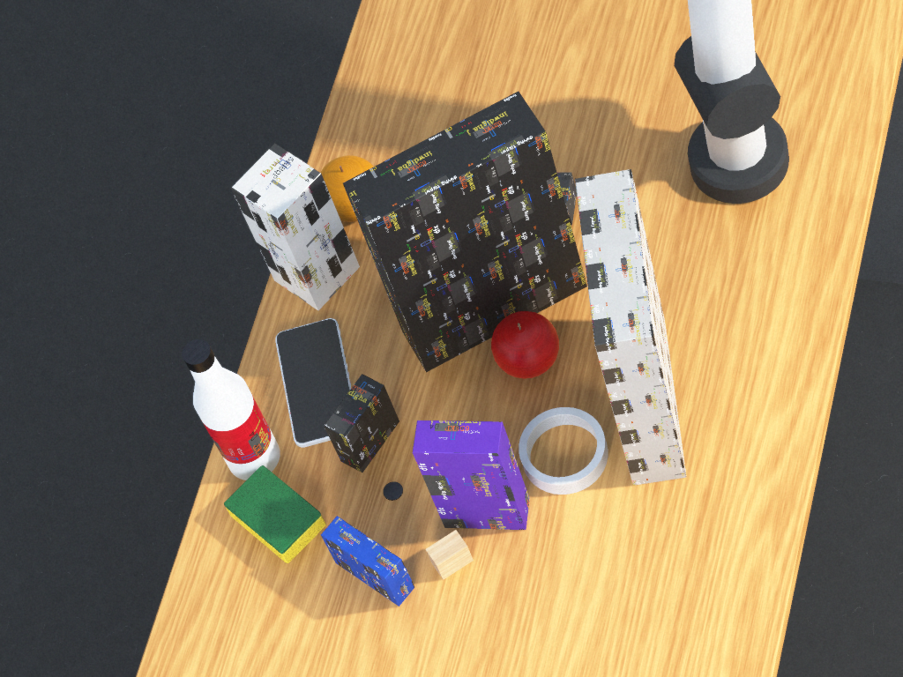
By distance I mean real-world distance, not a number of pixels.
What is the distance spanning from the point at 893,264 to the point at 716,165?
90.6 cm

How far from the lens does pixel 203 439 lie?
370.1cm

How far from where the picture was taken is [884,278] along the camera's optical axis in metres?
3.609

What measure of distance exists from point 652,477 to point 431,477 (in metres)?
0.244

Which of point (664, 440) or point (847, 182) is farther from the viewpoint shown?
point (847, 182)

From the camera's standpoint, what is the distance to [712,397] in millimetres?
2628

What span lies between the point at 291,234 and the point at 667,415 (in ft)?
1.554

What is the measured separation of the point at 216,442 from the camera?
2624 mm

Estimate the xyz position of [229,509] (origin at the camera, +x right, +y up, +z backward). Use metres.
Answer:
(-0.239, -0.185, -2.636)

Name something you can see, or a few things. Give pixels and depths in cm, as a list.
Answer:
- box (472, 474): 248.9 cm
- coin (392, 491): 264.1 cm

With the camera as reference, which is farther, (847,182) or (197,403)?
(847,182)

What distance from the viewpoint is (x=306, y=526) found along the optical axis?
2606 mm

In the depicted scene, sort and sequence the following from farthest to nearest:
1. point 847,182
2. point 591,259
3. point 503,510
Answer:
point 847,182
point 503,510
point 591,259

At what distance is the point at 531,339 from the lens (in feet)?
8.631

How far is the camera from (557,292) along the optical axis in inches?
106.65

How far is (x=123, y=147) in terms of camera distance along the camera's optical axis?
13.175 feet

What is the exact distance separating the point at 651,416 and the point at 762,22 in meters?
0.624

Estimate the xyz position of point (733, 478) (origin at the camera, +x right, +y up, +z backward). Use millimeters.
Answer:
(296, -147, -2574)
